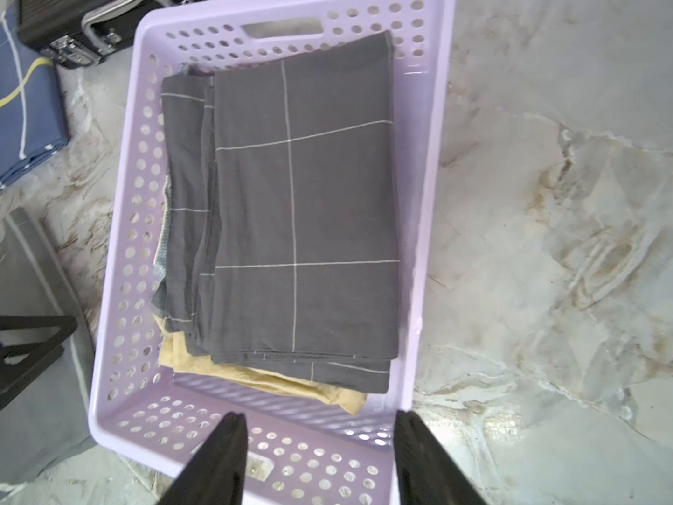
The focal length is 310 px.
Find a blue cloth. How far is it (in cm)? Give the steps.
Position in the image: (18, 109)
Edges: (0, 24), (28, 170)
Size in pixels = sqrt((28 - 0)^2 + (170 - 24)^2) = 149 px
Actual size: about 20.9 cm
Depth = focal length * actual size / size in pixels = 310 * 20.9 / 149 = 43.5 cm
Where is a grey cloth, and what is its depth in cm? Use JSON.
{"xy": [22, 440], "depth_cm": 38.0}
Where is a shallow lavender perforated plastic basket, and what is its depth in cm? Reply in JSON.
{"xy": [320, 457], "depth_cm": 25.0}
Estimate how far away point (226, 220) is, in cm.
24.8
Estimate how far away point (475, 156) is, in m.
0.254
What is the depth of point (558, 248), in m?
0.234
